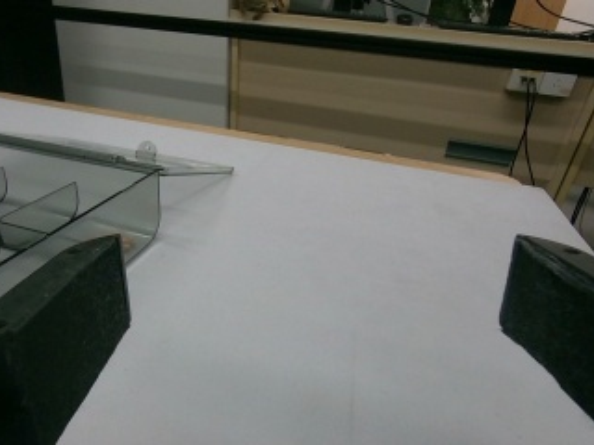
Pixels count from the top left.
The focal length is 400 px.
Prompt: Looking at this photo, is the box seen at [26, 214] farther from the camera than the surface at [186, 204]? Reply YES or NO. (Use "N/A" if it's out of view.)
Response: NO

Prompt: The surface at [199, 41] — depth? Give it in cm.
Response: About 137.7 cm.

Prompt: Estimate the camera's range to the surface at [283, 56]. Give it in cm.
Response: That's 135.2 cm.

